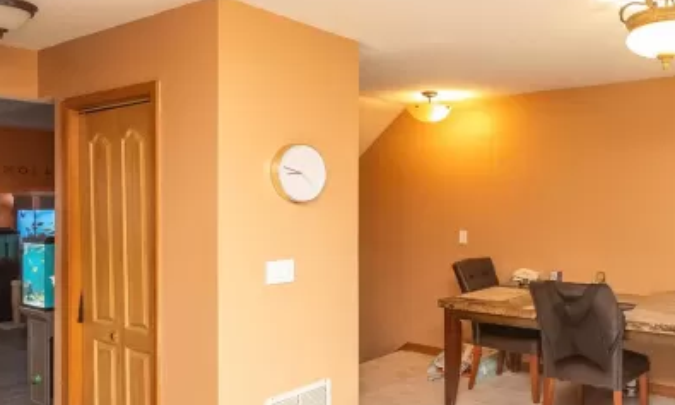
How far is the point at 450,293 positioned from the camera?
5.44 meters

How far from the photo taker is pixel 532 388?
4.16 meters

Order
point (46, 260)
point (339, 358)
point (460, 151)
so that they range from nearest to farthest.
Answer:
1. point (339, 358)
2. point (46, 260)
3. point (460, 151)

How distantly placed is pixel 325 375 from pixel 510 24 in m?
2.01

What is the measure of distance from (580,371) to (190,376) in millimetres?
2080

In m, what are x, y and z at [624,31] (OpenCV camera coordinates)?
(1.49, -0.90, 3.08)

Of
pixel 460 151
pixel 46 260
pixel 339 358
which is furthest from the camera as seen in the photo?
pixel 460 151

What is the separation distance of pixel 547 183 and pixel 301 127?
2562mm

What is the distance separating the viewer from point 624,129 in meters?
4.35

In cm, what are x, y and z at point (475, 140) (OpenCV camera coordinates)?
(121, -54, 528)

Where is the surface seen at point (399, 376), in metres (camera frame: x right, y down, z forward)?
(0.51, 1.42, 4.93)

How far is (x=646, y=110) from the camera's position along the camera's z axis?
4.24 metres

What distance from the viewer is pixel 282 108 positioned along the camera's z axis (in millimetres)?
2977

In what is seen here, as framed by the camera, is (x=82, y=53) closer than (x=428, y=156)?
Yes

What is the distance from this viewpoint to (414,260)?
5.72 m

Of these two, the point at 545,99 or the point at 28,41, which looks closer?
the point at 28,41

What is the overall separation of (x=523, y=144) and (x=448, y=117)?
80cm

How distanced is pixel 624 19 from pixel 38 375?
13.4 feet

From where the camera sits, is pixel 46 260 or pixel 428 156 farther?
pixel 428 156

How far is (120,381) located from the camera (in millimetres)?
3415

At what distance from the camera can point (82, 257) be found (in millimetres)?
3674

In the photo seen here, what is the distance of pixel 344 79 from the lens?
332cm

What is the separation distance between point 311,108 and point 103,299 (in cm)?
154
